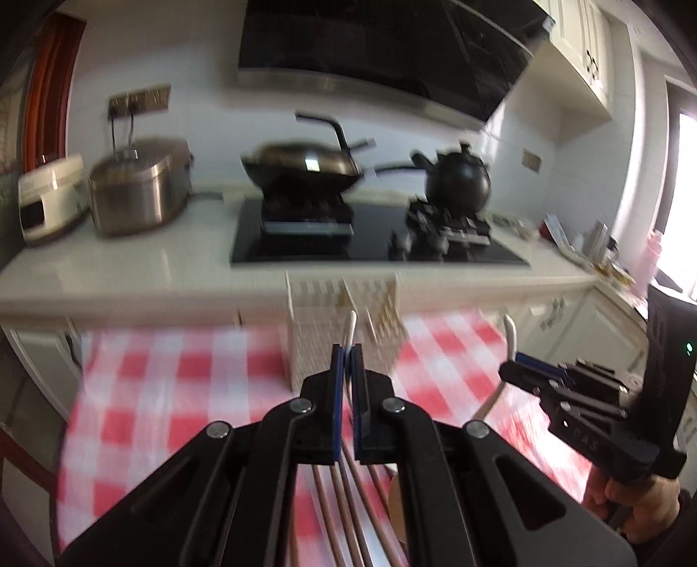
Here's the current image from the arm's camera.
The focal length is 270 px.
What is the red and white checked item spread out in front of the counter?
A checked tablecloth
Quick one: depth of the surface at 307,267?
18 inches
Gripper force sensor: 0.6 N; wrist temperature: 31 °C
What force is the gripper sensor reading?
The gripper force sensor reads 0.6 N.
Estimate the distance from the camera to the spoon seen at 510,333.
7 inches
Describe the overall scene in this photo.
This is a kitchen with a pale counter, cookware on a black stove and a dark range hood above it. In the foreground, black gripper jaws reach over a checked cloth with a light-coloured utensil holder and some long, thin sticks. A person's hand is holding another black gripper device at the right.
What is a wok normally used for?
A wok is normally used for stir-frying and cooking food over high heat.
